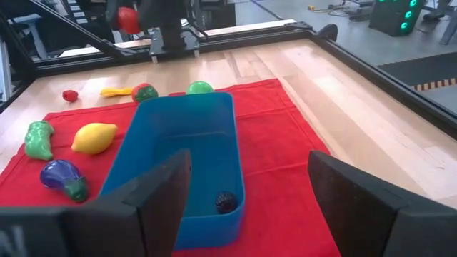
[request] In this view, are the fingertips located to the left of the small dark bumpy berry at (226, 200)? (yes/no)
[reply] no
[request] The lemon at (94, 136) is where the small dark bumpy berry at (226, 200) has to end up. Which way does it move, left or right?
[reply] left
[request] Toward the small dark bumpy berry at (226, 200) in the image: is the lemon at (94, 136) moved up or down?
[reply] down
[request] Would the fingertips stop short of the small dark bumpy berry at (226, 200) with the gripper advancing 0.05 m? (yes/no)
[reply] yes
